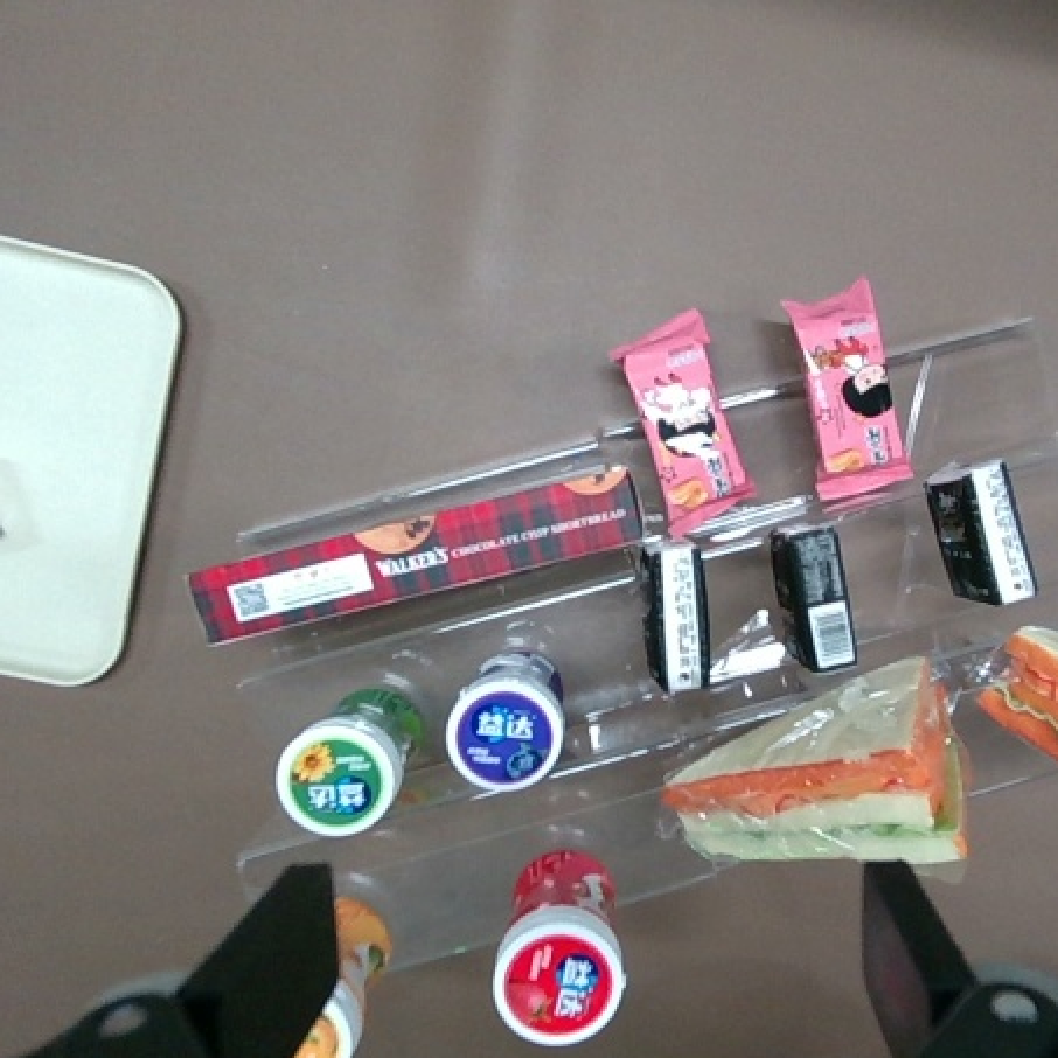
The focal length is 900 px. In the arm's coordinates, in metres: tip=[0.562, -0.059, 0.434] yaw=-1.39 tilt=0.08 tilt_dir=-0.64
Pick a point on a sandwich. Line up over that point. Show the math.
Sandwich: pixel (853, 771)
Spot straight below the gripper: (614, 597)
Offset right in the picture ≈ 0.100 m
Offset up in the picture ≈ -0.053 m
Picture right, in the arm's axes = (cos(yaw), sin(yaw)) = (cos(-1.39), sin(-1.39)) = (0.180, -0.984)
Picture up, in the arm's axes = (-sin(yaw), cos(yaw)) = (0.984, 0.180)
Move = offset right × picture right + offset up × picture up = 0.100 × (0.180, -0.984) + (-0.053) × (0.984, 0.180) = (-0.034, -0.108) m
New position = tip + move = (0.562, -0.059) + (-0.034, -0.108) = (0.528, -0.167) m
Length of the move = √((-0.034)² + (-0.108)²) = 0.113 m
Lined up before moving (within 0.02 m)? 0.113 ≥ 0.02, so no
